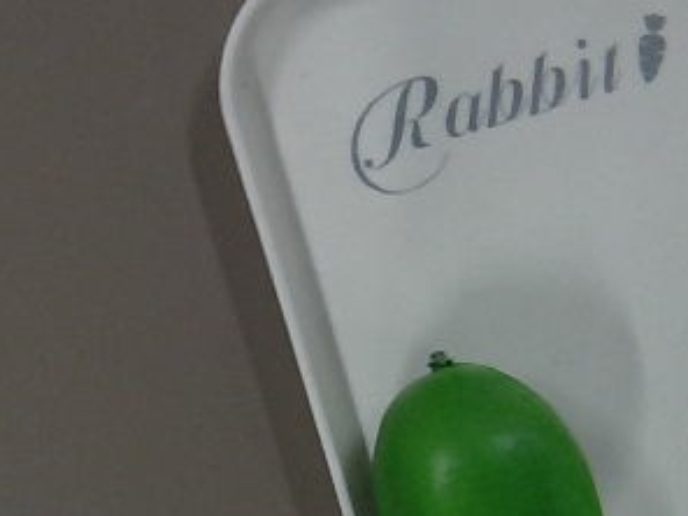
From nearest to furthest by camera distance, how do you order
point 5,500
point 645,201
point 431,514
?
point 431,514
point 5,500
point 645,201

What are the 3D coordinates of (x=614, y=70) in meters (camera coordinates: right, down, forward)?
(0.069, -0.048, 0.292)

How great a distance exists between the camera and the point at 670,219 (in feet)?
0.966

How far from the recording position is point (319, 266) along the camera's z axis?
0.282 meters

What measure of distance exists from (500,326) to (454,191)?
3.7 cm

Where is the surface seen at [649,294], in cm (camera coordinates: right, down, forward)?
(7.9, 1.0, 29.4)

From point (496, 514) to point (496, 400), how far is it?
2.6 centimetres

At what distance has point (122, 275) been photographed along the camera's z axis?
0.277 metres

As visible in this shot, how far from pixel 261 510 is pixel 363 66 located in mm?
119

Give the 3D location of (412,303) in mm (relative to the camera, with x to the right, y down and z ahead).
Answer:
(18, 12, 286)

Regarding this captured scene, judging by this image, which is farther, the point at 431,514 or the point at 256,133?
the point at 256,133

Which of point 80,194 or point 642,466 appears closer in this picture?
point 80,194

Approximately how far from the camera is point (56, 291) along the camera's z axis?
27.4 cm

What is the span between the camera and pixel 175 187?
0.278 m

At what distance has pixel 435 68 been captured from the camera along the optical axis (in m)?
0.285

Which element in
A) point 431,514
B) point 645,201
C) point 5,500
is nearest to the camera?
point 431,514

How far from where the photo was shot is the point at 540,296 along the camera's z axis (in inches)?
11.43

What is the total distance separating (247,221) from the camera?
281 mm

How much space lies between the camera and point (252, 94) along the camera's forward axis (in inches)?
10.88

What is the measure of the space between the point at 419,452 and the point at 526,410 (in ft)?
0.087

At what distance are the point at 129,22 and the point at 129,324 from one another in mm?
78

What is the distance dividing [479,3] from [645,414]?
116mm
